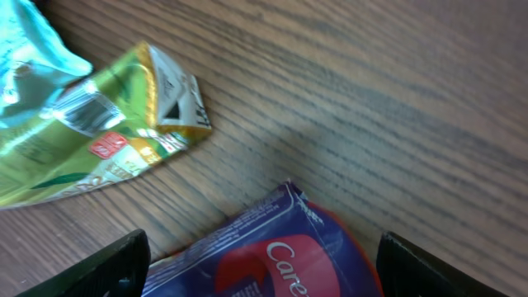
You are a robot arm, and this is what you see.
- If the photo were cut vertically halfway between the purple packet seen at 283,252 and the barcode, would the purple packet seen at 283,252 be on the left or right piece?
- right
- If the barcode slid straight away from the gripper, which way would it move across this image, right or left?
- left
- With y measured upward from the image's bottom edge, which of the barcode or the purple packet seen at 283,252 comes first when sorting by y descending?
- the barcode
